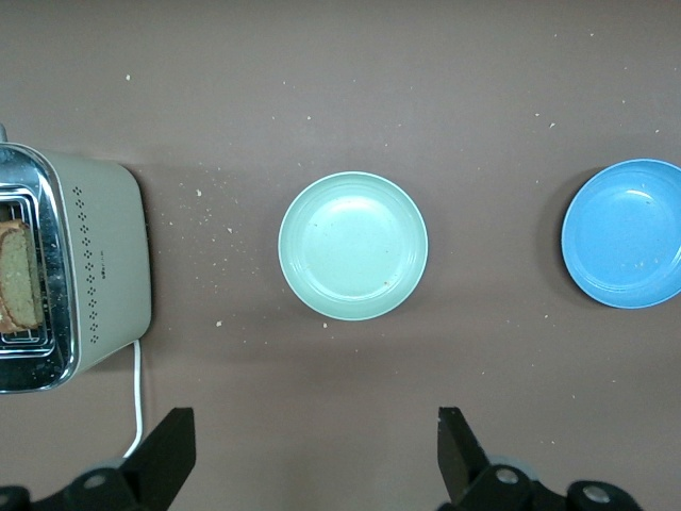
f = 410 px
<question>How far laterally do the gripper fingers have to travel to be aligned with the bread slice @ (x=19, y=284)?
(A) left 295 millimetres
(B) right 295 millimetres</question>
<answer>A</answer>
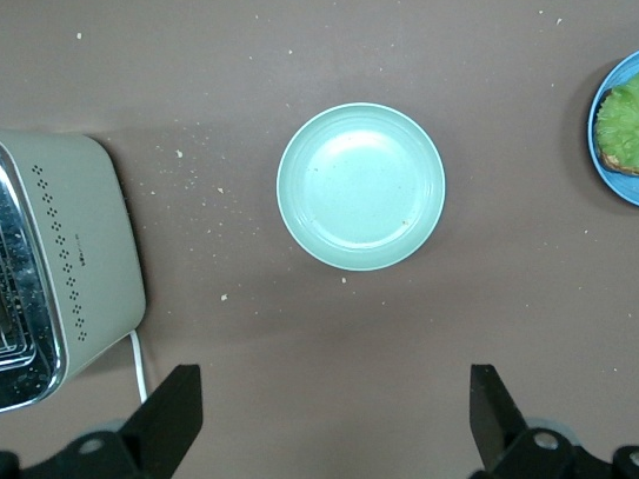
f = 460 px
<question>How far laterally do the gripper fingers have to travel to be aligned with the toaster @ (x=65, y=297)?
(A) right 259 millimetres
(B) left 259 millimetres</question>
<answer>B</answer>
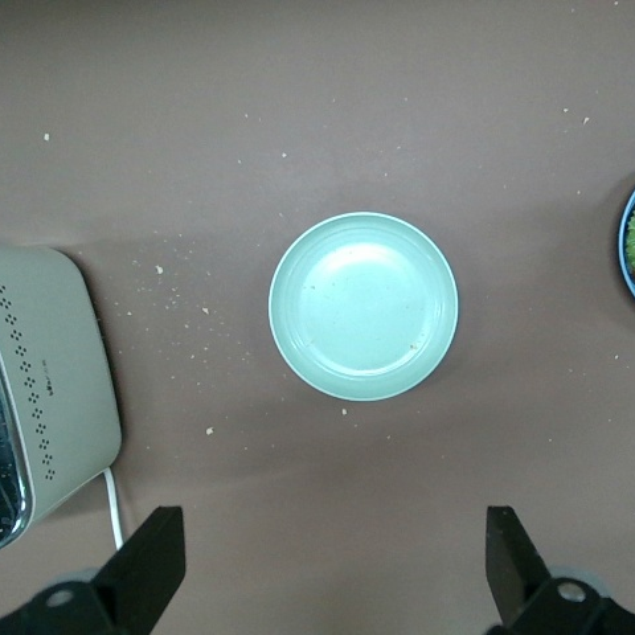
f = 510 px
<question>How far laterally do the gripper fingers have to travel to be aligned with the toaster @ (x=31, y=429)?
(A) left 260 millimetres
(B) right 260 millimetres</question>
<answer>A</answer>
